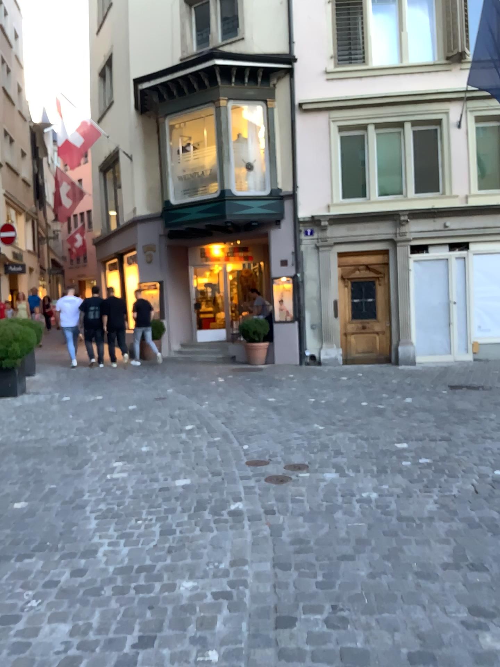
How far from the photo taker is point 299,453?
4.67 metres

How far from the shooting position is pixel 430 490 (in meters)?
3.65

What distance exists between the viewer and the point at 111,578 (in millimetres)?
2598

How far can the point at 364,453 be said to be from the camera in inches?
181

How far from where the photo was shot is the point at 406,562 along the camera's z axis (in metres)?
2.64

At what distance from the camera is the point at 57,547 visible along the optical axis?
297 cm

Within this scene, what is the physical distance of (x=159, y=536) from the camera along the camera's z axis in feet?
10.1

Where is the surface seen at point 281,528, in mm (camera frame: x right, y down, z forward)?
(180, 1126, 3117)

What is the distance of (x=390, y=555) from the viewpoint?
8.97 ft

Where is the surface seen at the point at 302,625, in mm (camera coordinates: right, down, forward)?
(206, 1160, 2176)

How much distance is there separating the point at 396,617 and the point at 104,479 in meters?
2.53

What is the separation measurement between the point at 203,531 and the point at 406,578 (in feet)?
3.75

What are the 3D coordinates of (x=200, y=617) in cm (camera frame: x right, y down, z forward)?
(-19, 117, 226)

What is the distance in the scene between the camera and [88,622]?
2.23 meters
